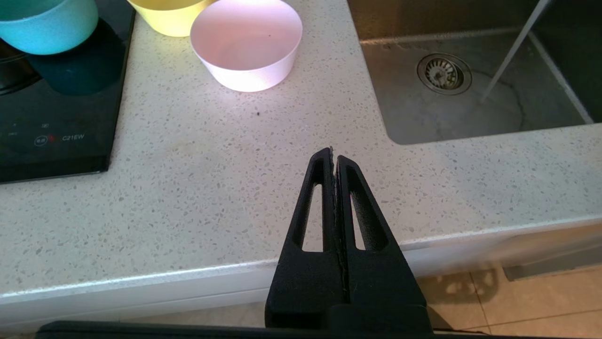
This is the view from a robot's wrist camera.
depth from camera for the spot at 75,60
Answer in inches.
14.6 inches
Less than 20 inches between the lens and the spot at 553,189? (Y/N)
Y
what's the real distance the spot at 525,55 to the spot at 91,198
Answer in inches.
31.2 inches
